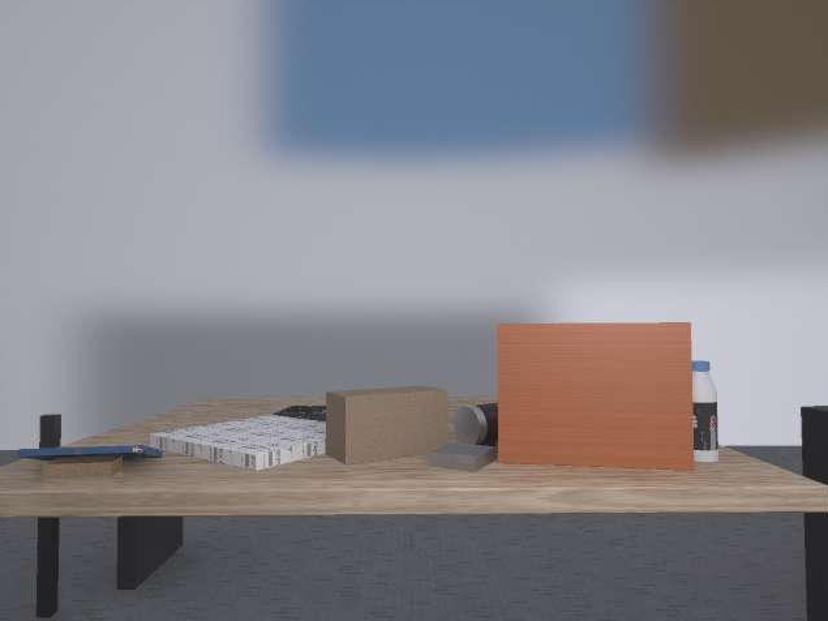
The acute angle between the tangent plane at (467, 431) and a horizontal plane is 90 degrees.
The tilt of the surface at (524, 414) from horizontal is 90 degrees.
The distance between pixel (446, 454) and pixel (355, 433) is 5 in.
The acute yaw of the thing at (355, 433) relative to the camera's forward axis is 61 degrees.
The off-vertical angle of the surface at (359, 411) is 0 degrees.
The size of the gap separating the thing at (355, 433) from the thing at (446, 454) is 1 in.
